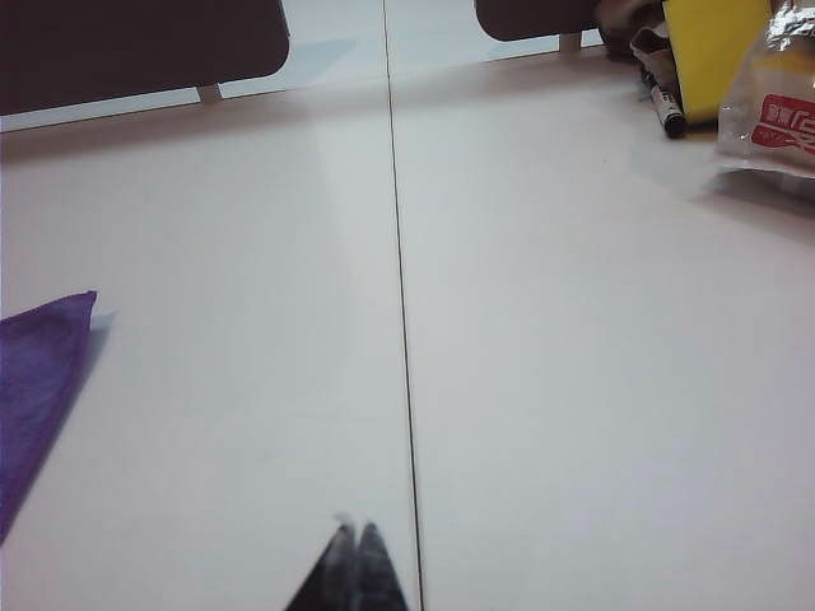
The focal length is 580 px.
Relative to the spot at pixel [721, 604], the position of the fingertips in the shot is higher.
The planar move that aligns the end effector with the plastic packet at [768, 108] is 21.2 cm right and 0.0 cm up.
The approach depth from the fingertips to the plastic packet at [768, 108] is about 29.6 cm.
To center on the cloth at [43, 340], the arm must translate left.
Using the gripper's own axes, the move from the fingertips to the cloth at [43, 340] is 20.9 cm left, 11.2 cm down and 20.8 cm forward.
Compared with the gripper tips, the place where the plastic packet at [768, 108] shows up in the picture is higher.
